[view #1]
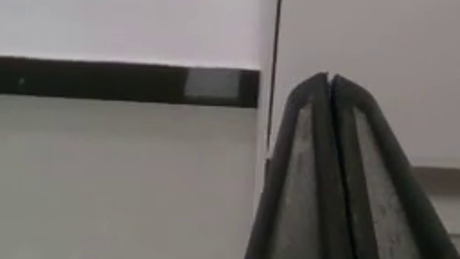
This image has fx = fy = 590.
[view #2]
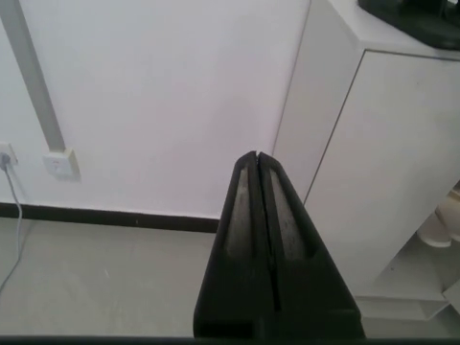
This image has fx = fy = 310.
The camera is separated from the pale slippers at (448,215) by 649 millimetres.
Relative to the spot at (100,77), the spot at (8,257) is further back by 187 millimetres.
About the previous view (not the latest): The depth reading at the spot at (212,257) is 656 millimetres.
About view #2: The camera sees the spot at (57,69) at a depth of 588 millimetres.
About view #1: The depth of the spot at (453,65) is 521 millimetres.
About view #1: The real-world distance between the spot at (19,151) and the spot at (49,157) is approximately 40 millimetres.
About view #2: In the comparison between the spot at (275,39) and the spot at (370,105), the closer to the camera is the spot at (370,105).
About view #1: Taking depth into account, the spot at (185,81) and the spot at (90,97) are 135 millimetres apart.
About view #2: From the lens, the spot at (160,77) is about 599 millimetres away.
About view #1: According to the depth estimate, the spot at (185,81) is 813 millimetres from the camera.
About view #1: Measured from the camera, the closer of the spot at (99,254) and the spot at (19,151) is the spot at (99,254).
